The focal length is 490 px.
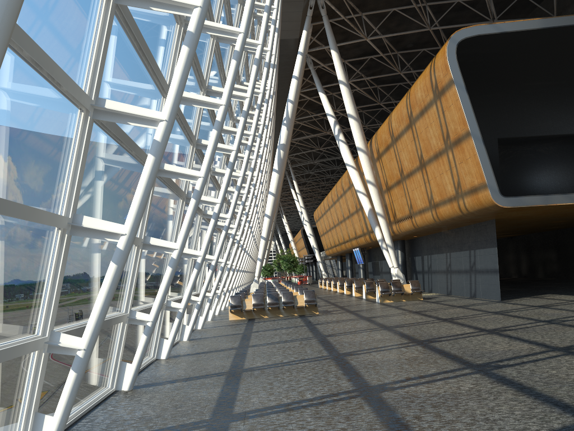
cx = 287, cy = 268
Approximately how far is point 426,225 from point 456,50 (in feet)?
26.2

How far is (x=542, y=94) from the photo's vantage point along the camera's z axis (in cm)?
2072

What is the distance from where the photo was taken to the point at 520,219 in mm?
19375

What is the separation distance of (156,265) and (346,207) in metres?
28.0

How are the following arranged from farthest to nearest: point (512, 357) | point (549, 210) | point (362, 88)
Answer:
point (362, 88) > point (549, 210) > point (512, 357)

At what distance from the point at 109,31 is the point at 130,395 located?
15.2 ft

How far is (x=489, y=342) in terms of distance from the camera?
9306 mm

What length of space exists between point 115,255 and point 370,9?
102ft

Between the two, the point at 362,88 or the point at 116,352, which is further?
the point at 362,88

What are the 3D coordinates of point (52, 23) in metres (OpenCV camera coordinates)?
(-1.79, -1.88, 3.78)

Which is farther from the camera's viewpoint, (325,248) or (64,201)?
(325,248)

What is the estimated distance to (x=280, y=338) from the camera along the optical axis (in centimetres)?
1186

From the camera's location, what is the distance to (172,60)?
7.35m

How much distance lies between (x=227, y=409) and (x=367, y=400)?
1.65 m

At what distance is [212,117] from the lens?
11.8 meters

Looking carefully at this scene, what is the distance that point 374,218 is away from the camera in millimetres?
27400

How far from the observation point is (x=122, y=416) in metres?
5.86

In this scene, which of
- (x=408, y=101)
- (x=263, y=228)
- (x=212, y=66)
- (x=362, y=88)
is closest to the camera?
(x=212, y=66)

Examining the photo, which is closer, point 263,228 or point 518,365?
point 518,365

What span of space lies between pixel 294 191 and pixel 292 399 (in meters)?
57.0

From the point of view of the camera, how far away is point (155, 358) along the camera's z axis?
392 inches

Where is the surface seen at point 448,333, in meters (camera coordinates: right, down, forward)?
(3.57, 1.41, 10.91)

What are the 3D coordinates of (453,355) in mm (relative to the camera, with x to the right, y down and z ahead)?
(2779, 1441, 8263)
